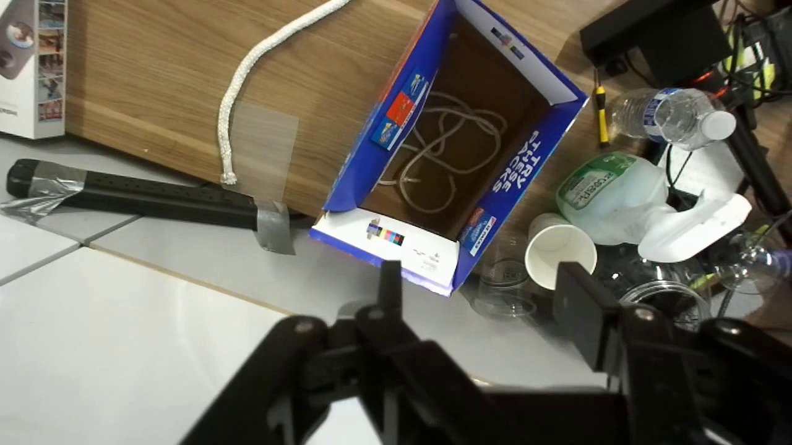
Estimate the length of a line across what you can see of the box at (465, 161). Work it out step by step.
Real span ≈ 16.8 cm
Edges: (374, 107), (522, 195)
Span in the image = sqrt((522 - 374)^2 + (195 - 107)^2) = 172 px
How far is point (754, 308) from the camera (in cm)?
68.1
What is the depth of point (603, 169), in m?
0.595
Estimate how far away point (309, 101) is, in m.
0.648
